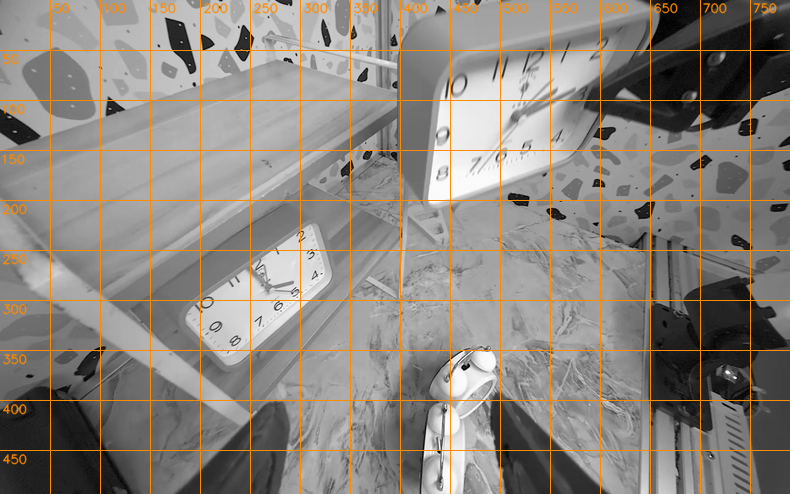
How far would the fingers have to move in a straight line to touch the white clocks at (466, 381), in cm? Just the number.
27.8

